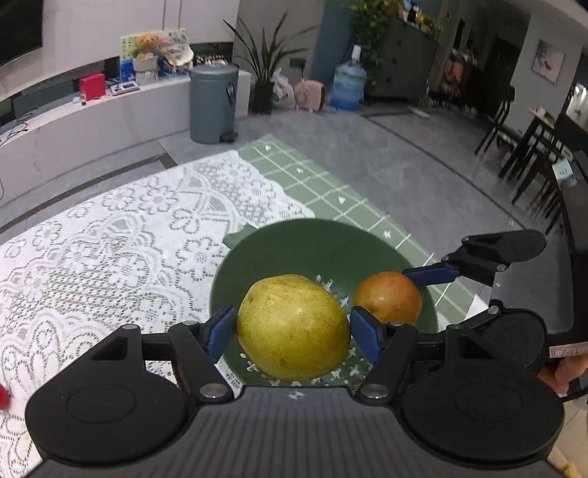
Compute the norm of the vector from pixel (x=298, y=109) to pixel (x=463, y=284).
A) 190 centimeters
B) 294 centimeters
C) 702 centimeters
D) 455 centimeters
Answer: A
distance from camera to pixel (x=422, y=192)?
A) 48 centimeters
B) 81 centimeters
C) 137 centimeters
D) 28 centimeters
Answer: C
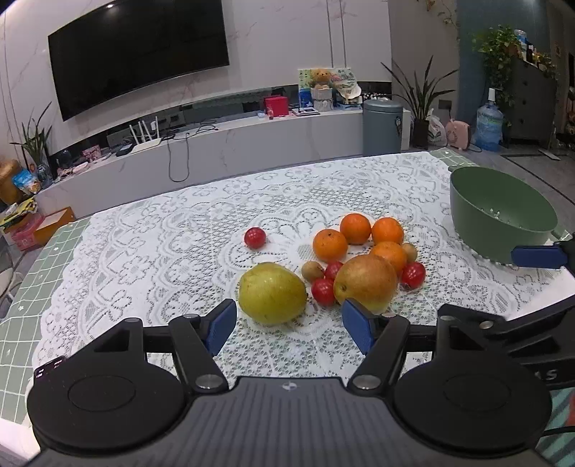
Compute the norm of the vector from pixel (x=464, y=419) to pixel (x=320, y=199).
A) 25 centimeters
B) 156 centimeters
C) 85 centimeters
D) 46 centimeters
Answer: D
distance from camera to pixel (x=320, y=199)?
A) 98 centimeters
B) 49 centimeters
Answer: B
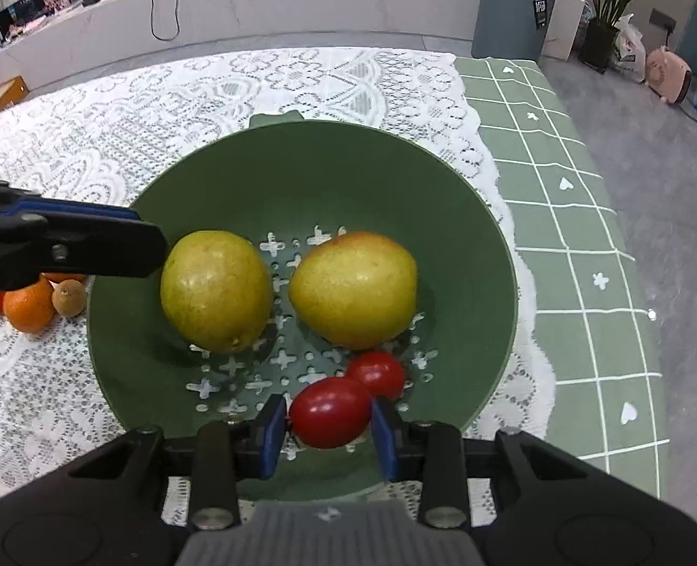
Compute the norm of the vector from pixel (x=604, y=94) to pixel (x=605, y=384).
A) 96 centimeters
B) 61 centimeters
C) 150 centimeters
Answer: C
distance from camera to pixel (x=327, y=219)?
A) 54 centimeters
B) 235 centimeters
C) 113 centimeters
D) 26 centimeters
Answer: D
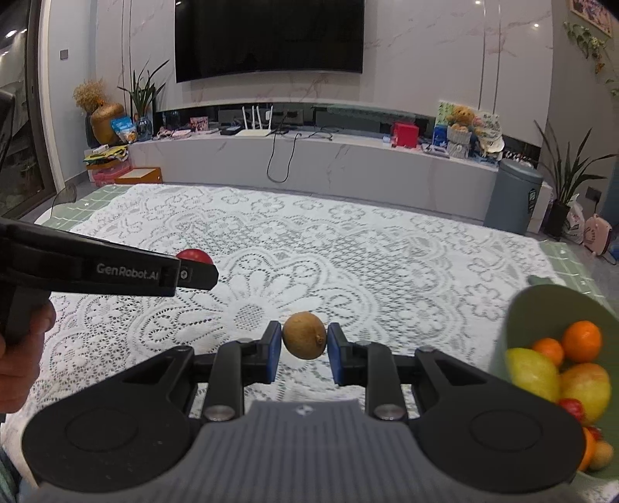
Compute the norm of the vector from pixel (x=69, y=183) to pixel (x=548, y=226).
A) 229 centimeters
B) 645 centimeters
C) 1084 centimeters
D) 384 centimeters
Answer: D
distance from camera to pixel (x=548, y=226)?
A) 132 centimeters
B) 91 centimeters
Answer: A
